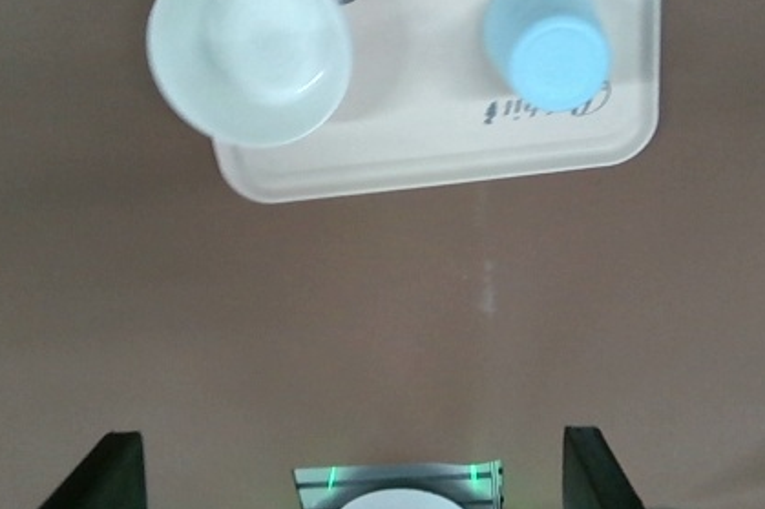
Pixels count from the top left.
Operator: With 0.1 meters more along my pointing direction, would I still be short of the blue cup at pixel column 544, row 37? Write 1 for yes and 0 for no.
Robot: 1
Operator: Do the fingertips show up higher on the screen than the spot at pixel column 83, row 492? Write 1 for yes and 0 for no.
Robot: 1
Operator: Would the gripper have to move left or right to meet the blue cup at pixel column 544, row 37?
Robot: right
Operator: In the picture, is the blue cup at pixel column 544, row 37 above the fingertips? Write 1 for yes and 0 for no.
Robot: 1
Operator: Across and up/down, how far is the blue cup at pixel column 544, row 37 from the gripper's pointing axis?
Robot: right 0.086 meters, up 0.116 meters
